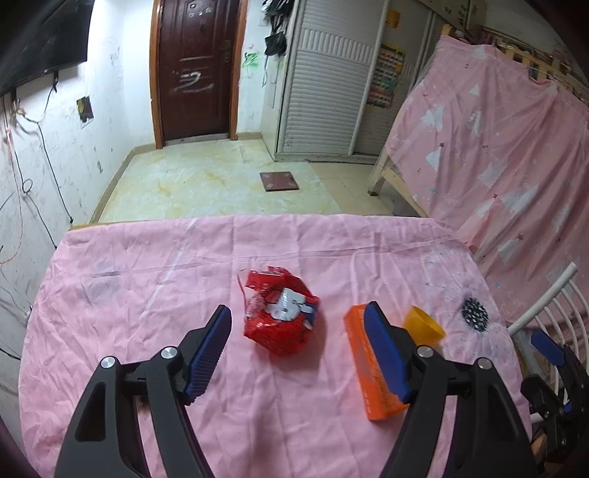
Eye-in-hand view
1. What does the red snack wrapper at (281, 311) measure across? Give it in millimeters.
51 millimetres.
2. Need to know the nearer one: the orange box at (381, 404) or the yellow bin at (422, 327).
The orange box.
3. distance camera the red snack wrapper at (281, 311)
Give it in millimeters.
150 millimetres.
